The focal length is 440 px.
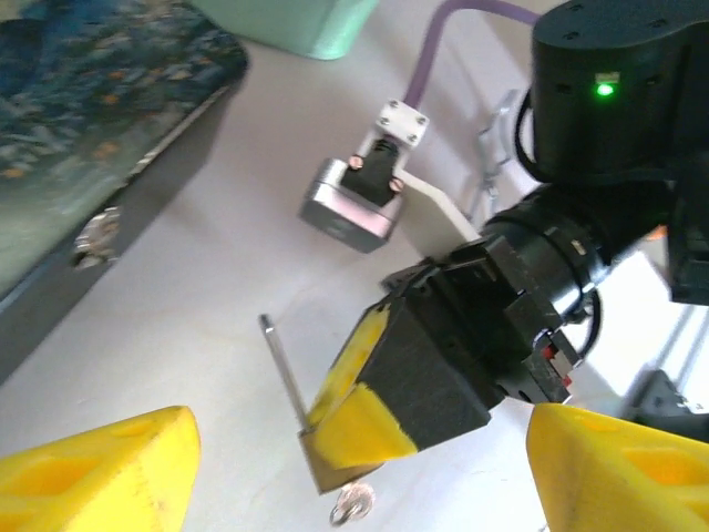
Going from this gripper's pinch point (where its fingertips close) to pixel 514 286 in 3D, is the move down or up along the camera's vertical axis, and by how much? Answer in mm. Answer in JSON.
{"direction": "up", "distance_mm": 27}

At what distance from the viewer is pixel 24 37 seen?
16.4cm

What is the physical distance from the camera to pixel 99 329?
21.6cm

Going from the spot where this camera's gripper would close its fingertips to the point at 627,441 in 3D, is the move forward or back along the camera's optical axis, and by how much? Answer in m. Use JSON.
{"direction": "back", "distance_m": 0.022}

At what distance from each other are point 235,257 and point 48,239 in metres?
0.128

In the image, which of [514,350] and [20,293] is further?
[514,350]

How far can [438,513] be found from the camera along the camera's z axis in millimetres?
268

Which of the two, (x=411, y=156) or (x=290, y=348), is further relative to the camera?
(x=411, y=156)

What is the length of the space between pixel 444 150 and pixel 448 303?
0.272 metres

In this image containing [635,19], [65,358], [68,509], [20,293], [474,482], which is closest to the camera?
[68,509]

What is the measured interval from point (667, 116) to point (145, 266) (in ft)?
0.830

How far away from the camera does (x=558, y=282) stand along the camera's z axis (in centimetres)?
18.8

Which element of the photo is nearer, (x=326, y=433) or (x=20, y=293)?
(x=20, y=293)

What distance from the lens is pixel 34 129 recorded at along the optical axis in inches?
6.04

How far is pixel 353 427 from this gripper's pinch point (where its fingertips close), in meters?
0.077

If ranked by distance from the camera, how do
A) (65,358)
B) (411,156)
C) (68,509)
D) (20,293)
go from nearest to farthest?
(68,509) → (20,293) → (65,358) → (411,156)

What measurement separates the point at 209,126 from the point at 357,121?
172mm

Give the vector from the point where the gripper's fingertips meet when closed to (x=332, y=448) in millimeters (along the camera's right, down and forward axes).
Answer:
(-10, 38, 80)

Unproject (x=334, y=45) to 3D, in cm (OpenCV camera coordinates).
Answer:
(-1.8, -18.3, 36.2)

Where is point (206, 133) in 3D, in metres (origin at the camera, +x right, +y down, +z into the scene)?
(-0.078, -0.069, 0.227)

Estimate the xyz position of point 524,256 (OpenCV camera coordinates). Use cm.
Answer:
(7.4, -0.4, 19.0)

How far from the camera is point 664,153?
0.176m

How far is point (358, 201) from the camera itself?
0.609 feet

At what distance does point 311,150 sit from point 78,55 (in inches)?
7.00

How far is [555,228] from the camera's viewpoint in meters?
0.195

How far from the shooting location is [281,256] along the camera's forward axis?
0.929 feet

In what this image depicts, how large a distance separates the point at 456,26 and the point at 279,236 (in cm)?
40.3
